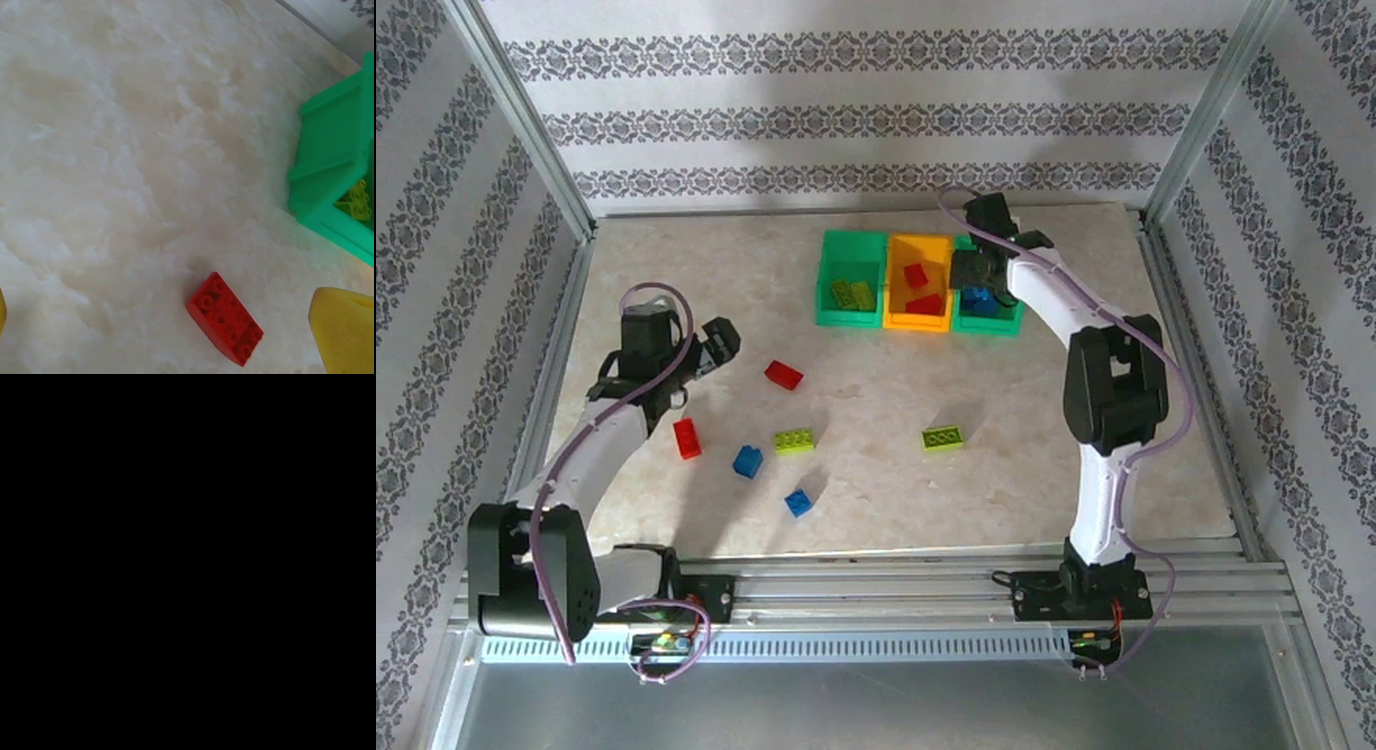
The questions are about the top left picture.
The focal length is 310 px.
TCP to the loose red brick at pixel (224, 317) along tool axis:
8.8cm
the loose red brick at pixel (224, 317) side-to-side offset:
Right 4.9cm
